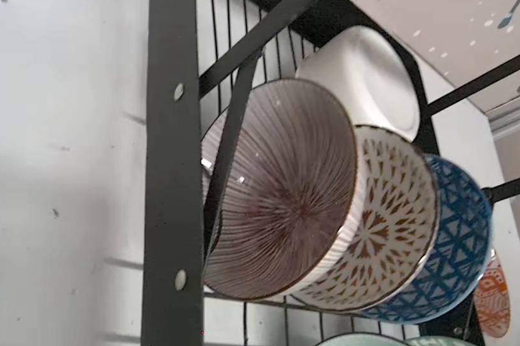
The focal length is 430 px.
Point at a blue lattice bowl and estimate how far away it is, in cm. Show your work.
Pixel: (453, 271)
Opposite edges: (408, 323), (470, 177)
Size in pixels = sqrt((470 - 408)^2 + (323 - 177)^2) = 159 px
Actual size: about 10.0 cm
Distance from the camera = focal length * actual size / size in pixels = 430 * 10.0 / 159 = 27.0 cm
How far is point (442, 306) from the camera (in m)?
0.281
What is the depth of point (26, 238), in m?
0.213
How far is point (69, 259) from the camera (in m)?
0.224
